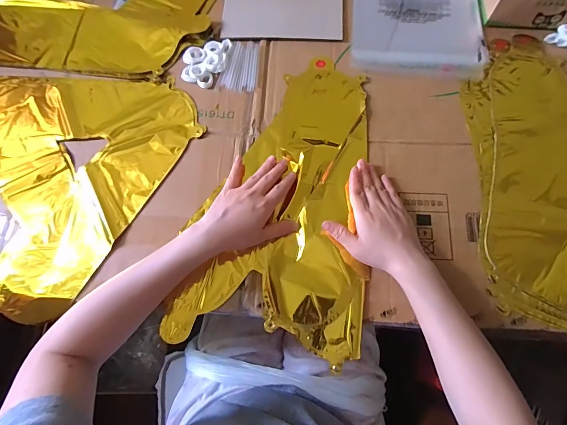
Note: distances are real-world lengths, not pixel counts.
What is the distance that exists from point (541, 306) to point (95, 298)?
1.722 feet

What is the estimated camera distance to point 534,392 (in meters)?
0.602

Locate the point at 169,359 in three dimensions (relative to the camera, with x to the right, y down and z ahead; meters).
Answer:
(-0.245, 0.316, 0.717)

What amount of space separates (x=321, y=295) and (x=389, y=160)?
8.34 inches

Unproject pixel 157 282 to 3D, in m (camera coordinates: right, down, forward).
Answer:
(-0.144, 0.079, 0.380)

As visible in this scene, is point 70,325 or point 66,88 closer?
point 70,325

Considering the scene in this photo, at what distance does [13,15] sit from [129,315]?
605 mm

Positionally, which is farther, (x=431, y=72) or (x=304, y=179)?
(x=431, y=72)

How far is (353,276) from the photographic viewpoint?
1.392 feet

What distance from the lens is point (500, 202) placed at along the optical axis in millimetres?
444

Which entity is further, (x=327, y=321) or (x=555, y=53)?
(x=555, y=53)

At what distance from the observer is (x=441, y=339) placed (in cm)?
37.1

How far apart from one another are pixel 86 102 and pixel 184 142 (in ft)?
0.561

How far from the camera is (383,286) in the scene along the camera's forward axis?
42.6cm

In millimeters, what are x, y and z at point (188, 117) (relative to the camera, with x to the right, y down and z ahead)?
(-143, -144, 503)

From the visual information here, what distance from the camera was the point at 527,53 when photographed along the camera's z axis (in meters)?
0.511

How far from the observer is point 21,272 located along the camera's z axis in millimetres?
452

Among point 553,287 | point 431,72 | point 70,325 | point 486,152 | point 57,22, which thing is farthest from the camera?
point 57,22

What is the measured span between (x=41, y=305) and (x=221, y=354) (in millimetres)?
277

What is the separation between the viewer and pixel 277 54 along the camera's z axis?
535 mm

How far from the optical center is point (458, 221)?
17.45 inches

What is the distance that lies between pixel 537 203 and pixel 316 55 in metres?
0.382

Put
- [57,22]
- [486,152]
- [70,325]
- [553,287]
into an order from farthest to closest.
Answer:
1. [57,22]
2. [486,152]
3. [553,287]
4. [70,325]
